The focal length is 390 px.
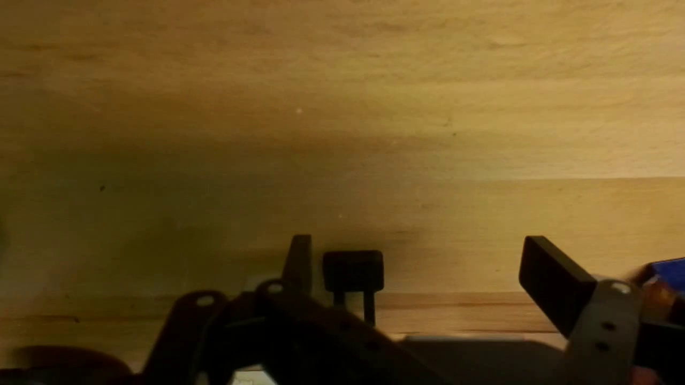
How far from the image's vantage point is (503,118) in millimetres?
200

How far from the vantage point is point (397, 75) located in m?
0.189

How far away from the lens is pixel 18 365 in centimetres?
34.1

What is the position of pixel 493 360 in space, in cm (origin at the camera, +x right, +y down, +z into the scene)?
(3.4, 3.7, 8.9)

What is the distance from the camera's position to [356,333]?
0.088 metres

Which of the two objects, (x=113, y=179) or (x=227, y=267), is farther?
(x=227, y=267)

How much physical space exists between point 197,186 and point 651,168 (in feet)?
0.835

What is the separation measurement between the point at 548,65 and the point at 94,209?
26.6 cm

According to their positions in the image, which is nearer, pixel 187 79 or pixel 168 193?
pixel 187 79

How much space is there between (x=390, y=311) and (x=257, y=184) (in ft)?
0.459

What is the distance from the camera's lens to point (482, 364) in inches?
3.43

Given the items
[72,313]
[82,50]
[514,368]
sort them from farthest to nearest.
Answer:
1. [72,313]
2. [82,50]
3. [514,368]

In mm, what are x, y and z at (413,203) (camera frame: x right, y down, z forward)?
(41, 5, 235)

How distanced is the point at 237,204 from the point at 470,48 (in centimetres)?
15.4

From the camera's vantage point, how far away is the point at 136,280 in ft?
0.915

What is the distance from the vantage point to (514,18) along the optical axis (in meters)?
0.173

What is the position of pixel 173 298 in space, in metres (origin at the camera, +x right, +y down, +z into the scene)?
(-0.125, 0.076, 0.287)

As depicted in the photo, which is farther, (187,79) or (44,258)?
(44,258)

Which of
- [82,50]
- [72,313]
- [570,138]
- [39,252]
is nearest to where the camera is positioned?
[82,50]

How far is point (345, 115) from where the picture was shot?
202 millimetres

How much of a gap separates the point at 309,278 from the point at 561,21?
0.155m

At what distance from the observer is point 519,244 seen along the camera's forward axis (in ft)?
0.819

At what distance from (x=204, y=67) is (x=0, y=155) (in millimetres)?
135
